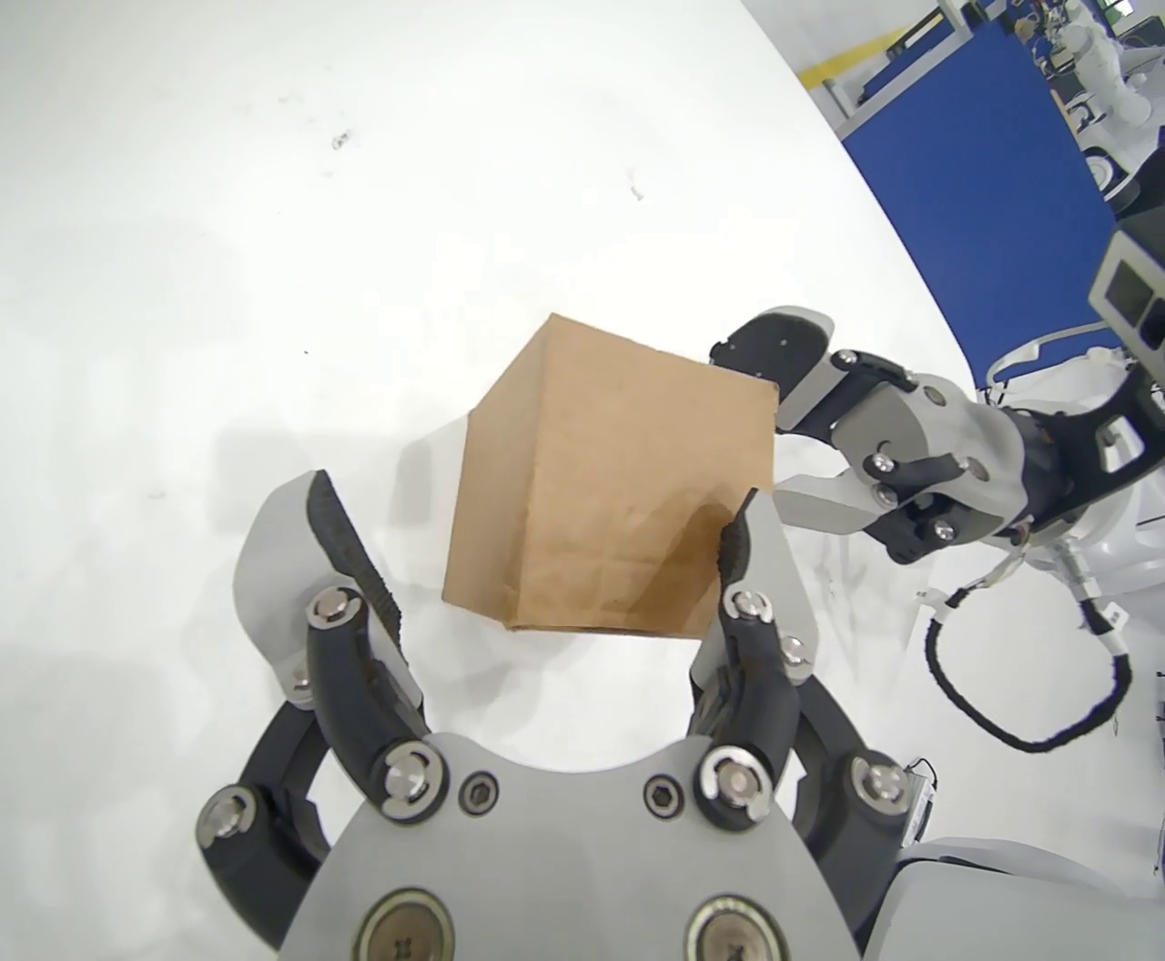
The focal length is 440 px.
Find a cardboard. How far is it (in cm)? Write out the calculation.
Position in the image: (608, 461)
Edge pixels: (564, 629), (652, 350)
Size in pixels = √((652 − 564)² + (629 − 350)²) = 293 px
Physical size ≈ 8.1 cm
Depth = focal length × physical size ÷ size in pixels = 440 × 8.1 ÷ 293 = 12.2 cm
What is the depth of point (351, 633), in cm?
7.7
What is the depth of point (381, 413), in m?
0.169
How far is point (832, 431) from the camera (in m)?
0.206
